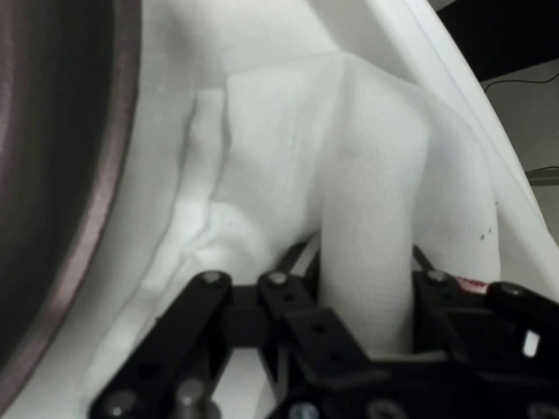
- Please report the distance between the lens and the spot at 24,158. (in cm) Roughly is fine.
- Around 14 cm.
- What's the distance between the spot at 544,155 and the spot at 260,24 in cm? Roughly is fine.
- Around 137 cm.
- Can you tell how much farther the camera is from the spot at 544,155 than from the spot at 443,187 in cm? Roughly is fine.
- Around 113 cm.
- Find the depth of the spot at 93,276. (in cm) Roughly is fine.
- Around 15 cm.
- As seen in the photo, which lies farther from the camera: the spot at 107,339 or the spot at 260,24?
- The spot at 260,24.
